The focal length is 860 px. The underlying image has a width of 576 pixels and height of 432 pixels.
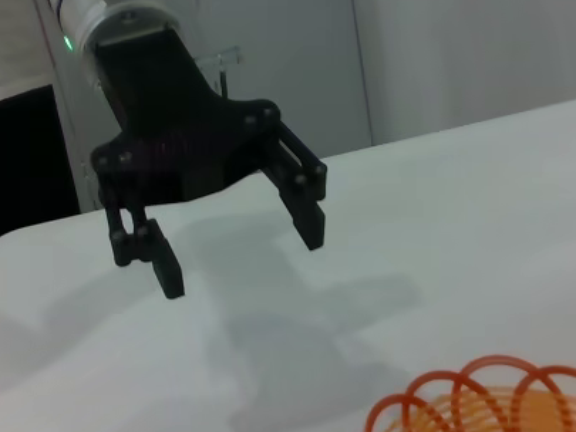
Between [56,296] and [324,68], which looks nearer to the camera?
[56,296]

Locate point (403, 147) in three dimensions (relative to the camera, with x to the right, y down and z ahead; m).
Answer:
(0.107, -0.064, 0.804)

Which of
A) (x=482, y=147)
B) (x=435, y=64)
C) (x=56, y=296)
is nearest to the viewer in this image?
(x=56, y=296)

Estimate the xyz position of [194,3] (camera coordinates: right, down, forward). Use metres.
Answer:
(-0.185, -0.420, 1.692)

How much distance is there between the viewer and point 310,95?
1826 mm

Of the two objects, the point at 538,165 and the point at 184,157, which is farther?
the point at 538,165

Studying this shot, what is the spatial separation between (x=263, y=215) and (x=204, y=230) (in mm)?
52

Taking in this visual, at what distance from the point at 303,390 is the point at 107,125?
53.59 inches

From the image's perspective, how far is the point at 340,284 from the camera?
0.58 meters

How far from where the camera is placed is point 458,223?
0.64 meters

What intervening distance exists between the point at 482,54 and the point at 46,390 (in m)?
0.87

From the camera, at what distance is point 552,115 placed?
0.82 metres

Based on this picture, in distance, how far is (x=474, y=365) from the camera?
381 millimetres

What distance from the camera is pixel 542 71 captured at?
3.451 feet

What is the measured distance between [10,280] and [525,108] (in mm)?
719

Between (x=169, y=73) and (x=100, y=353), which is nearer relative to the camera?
(x=169, y=73)

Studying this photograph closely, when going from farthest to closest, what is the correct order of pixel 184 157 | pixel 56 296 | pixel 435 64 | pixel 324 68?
pixel 324 68 > pixel 435 64 > pixel 56 296 > pixel 184 157

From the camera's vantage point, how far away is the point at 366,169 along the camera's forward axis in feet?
2.52

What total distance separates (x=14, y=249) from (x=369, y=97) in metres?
1.20

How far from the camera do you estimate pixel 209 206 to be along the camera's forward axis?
740mm

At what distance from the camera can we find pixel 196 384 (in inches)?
19.55

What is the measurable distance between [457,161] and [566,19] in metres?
0.31

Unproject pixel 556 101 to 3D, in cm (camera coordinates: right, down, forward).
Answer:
(31.9, -13.6, 103.5)
